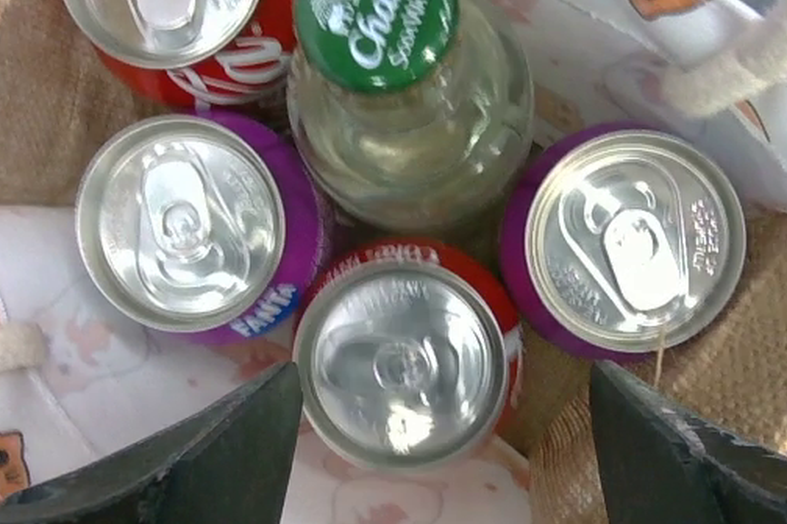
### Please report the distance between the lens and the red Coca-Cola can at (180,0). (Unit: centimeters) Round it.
Around 15 cm.

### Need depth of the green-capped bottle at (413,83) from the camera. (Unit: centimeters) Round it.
The green-capped bottle at (413,83) sits about 10 cm away.

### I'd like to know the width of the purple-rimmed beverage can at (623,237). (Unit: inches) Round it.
Roughly 2 in.

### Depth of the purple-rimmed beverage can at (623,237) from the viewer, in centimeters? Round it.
About 15 cm from the camera.

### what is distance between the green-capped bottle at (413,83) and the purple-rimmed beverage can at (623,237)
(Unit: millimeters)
Straight line: 73 mm.

